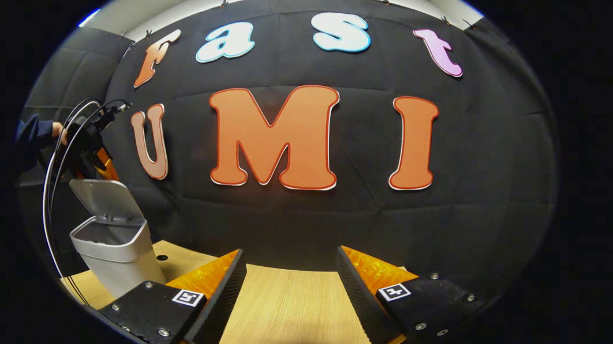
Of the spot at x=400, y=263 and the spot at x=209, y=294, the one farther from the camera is the spot at x=400, y=263.
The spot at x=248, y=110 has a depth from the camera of 45.0cm.
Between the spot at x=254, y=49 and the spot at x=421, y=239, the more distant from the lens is the spot at x=421, y=239.
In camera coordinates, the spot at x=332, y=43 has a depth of 41.8cm.
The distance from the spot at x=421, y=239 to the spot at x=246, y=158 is 64.4cm.
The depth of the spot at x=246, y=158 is 47.1cm.
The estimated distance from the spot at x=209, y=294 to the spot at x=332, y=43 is 63.7cm.
